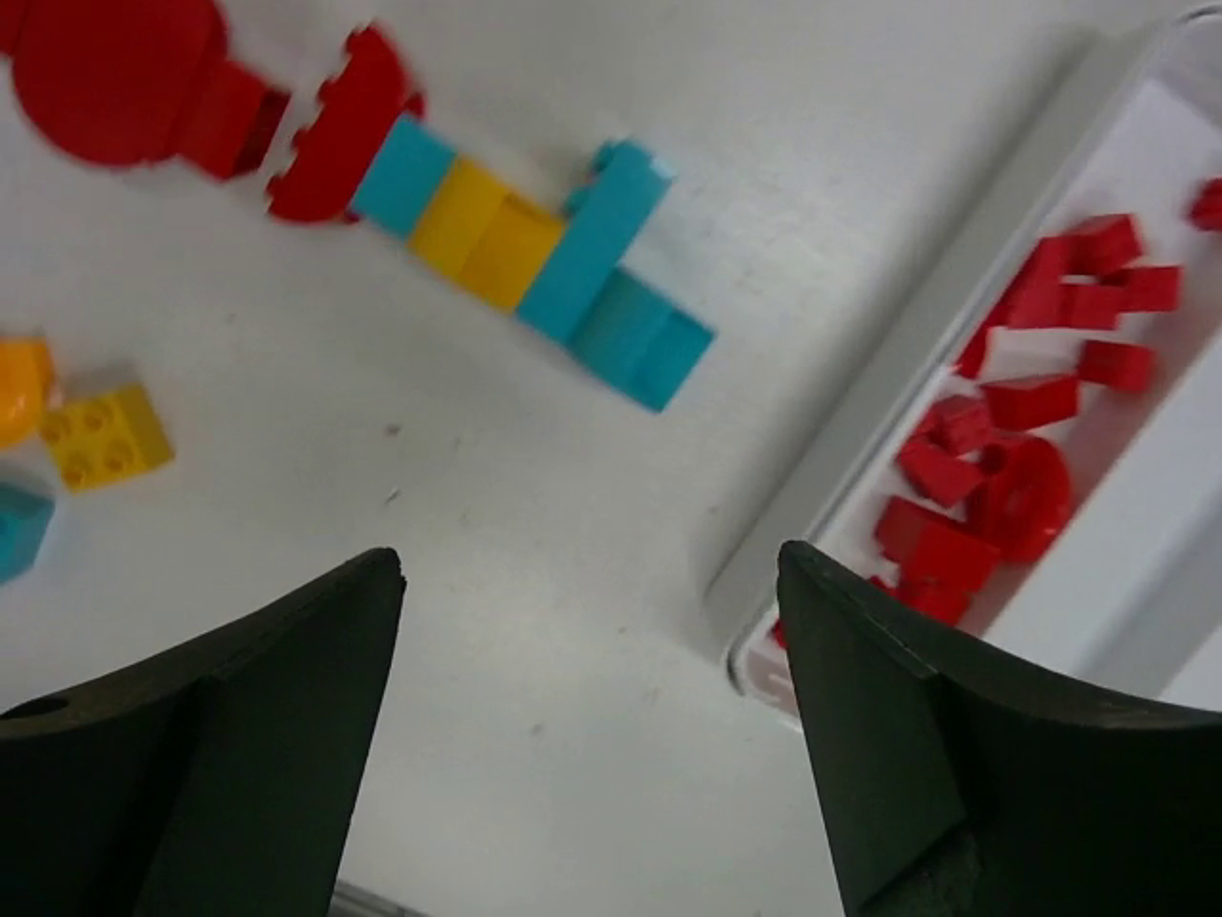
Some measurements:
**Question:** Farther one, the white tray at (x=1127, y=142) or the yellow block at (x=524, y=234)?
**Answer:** white tray

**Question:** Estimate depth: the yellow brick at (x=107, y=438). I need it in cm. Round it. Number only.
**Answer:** 27

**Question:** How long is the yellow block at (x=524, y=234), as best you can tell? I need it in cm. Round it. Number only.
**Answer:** 3

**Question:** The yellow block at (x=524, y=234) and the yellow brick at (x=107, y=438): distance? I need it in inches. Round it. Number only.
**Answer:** 7

